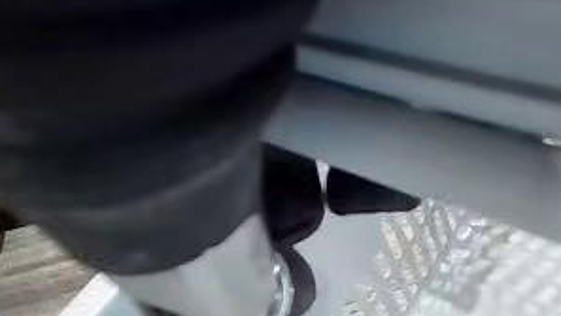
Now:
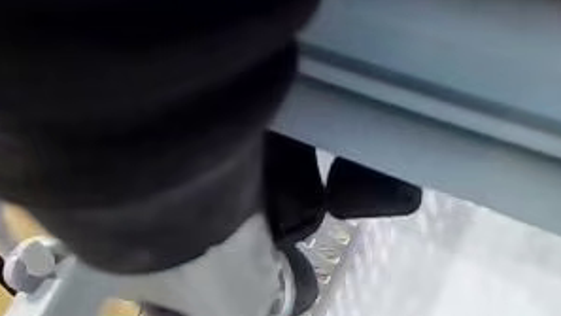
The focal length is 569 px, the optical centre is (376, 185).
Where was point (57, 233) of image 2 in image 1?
on the gripper
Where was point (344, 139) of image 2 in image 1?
on the gripper
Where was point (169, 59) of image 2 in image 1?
on the gripper
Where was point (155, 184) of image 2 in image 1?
on the gripper
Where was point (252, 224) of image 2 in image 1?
on the gripper
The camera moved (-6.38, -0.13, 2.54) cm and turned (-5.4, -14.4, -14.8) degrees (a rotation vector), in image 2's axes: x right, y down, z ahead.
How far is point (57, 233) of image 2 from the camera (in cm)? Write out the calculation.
Same point in image 1: it moves with the camera, so can't triangulate
Depth: about 6.8 cm
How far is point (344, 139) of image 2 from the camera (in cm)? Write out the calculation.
Same point in image 1: it moves with the camera, so can't triangulate
Depth: about 7.6 cm
